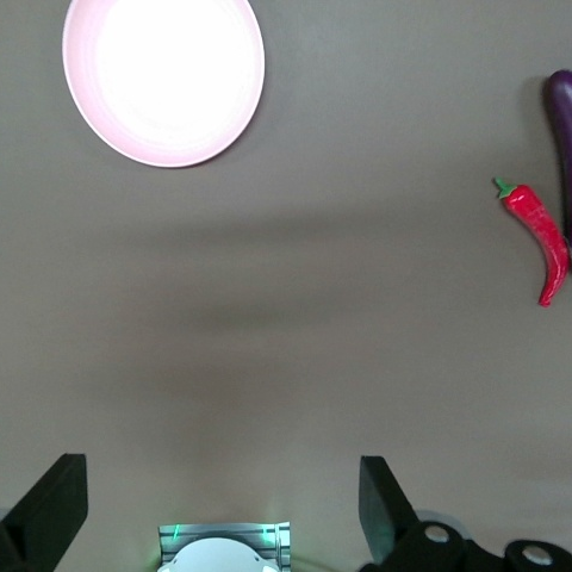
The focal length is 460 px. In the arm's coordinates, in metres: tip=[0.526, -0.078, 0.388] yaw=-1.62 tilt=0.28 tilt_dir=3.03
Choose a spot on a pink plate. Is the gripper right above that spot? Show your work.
Pink plate: pixel (163, 74)
Where the gripper would land: (249, 222)
Error right in the image ≈ -0.085 m
Error up in the image ≈ 0.156 m
Image right, in the arm's axes = (cos(yaw), sin(yaw)) = (cos(-1.62), sin(-1.62)) = (-0.049, -0.999)
Image up, in the arm's axes = (-sin(yaw), cos(yaw)) = (0.999, -0.049)
Move = error right · image right + error up · image up = -0.085 · (-0.049, -0.999) + 0.156 · (0.999, -0.049) = (0.160, 0.077) m
Goal = tip + move = (0.526, -0.078) + (0.160, 0.077) = (0.686, -0.001) m
Length of the move = √(0.160² + 0.077²) = 0.178 m
Lined up (within 0.02 m)? 0.178 ≥ 0.02, so no
